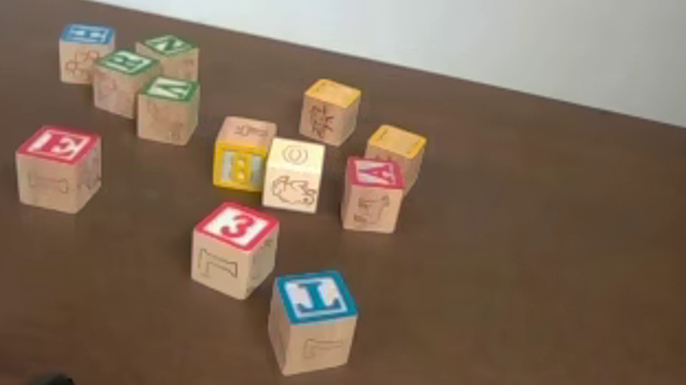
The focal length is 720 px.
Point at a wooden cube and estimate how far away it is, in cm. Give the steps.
Pixel: (58, 157)
Edge pixels: (58, 126), (58, 210)
Apparent size = 210 − 126 = 84 px
Physical size ≈ 4.3 cm
Distance = focal length × physical size ÷ apparent size = 720 × 4.3 ÷ 84 = 36.9 cm
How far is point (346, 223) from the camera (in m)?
0.407
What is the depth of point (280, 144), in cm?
40.5
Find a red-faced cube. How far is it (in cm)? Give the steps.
Pixel: (238, 234)
Edge pixels: (220, 290), (247, 209)
Apparent size = √((247 − 220)² + (290 − 209)²) = 85 px
Physical size ≈ 4.0 cm
Distance = focal length × physical size ÷ apparent size = 720 × 4.0 ÷ 85 = 33.9 cm
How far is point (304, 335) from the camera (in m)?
0.299
